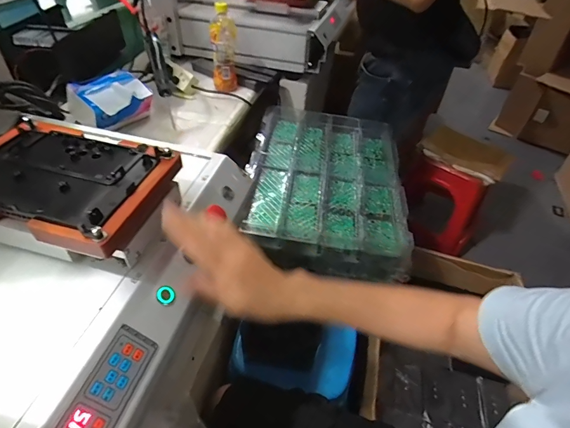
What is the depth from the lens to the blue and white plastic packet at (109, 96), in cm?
82.4
